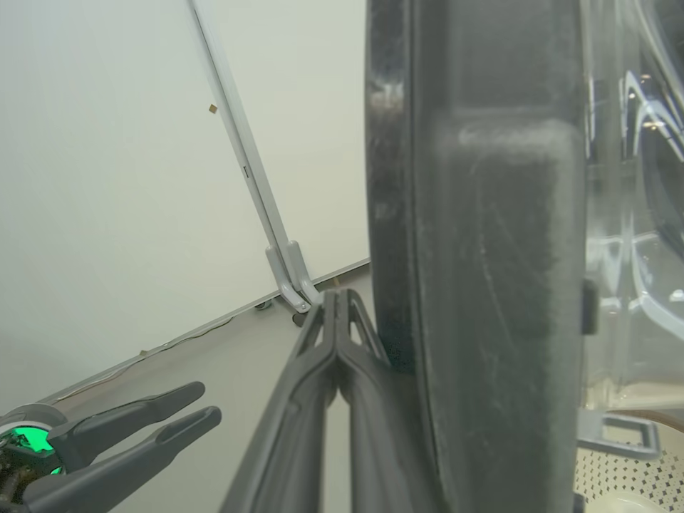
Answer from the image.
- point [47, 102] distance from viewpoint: 85.8 cm
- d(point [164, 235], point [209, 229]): 12.2 cm
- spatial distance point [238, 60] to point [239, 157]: 24.2 cm
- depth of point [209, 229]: 106.0 cm
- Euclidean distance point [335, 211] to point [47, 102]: 79.0 cm
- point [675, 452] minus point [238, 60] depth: -55.8 cm
